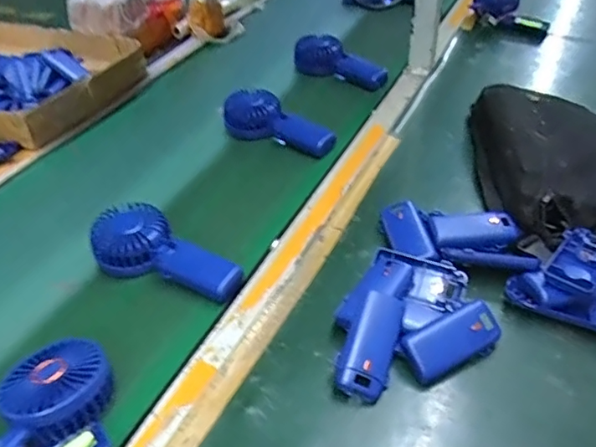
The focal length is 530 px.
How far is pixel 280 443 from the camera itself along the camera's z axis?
42.9 cm

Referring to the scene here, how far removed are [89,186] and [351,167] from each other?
0.378 m

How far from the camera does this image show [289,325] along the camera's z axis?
0.519m

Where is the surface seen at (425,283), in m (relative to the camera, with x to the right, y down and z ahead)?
(0.130, 0.061, 0.536)

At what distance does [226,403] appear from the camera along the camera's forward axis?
45.5 centimetres

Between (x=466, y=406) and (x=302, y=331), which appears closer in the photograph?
(x=466, y=406)

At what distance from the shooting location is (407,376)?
475 millimetres

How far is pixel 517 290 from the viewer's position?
528 millimetres

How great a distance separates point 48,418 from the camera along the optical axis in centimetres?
40.4

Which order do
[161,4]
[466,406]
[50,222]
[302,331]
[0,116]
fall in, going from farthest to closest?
[161,4]
[0,116]
[50,222]
[302,331]
[466,406]

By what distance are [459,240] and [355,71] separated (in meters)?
0.462

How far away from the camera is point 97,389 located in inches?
16.95

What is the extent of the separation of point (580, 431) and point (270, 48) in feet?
2.678

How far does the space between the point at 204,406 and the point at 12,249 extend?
0.362 metres

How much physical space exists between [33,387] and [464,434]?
1.153 feet

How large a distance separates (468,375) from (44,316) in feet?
1.398

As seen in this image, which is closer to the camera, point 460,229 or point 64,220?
point 460,229

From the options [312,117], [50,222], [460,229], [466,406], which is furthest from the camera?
[312,117]

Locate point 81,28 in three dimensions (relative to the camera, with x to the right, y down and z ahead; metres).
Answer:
(-0.429, -0.387, 1.035)

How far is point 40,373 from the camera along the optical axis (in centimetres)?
43.4

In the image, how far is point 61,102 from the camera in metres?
0.814

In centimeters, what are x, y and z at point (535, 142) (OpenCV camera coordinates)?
(28.2, -9.6, 62.7)

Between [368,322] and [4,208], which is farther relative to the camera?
[4,208]
